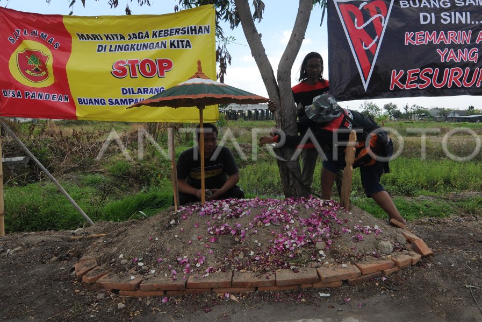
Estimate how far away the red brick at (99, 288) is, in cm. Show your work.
Opposite edges: (81, 283), (117, 295)
True span ≈ 29.9 cm
Span in the image = sqrt((117 - 81)^2 + (295 - 283)^2) = 38 px
Focal length ≈ 360 px
Depth = focal length * true span / span in the image = 360 * 29.9 / 38 = 283.3 cm
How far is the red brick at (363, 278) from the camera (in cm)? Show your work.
Opposite edges: (347, 282), (382, 274)
True span ≈ 28.2 cm
Span in the image = sqrt((382 - 347)^2 + (282 - 274)^2) = 36 px
Depth = focal length * true span / span in the image = 360 * 28.2 / 36 = 282.0 cm
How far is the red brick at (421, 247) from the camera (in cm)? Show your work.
Opposite edges: (412, 240), (428, 255)
True span ≈ 20.4 cm
Span in the image = sqrt((428 - 412)^2 + (255 - 240)^2) = 22 px
Depth = focal length * true span / span in the image = 360 * 20.4 / 22 = 333.8 cm
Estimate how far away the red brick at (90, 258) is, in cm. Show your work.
Opposite edges: (79, 259), (99, 257)
True span ≈ 17.8 cm
Span in the image = sqrt((99 - 79)^2 + (259 - 257)^2) = 20 px
Depth = focal length * true span / span in the image = 360 * 17.8 / 20 = 320.4 cm
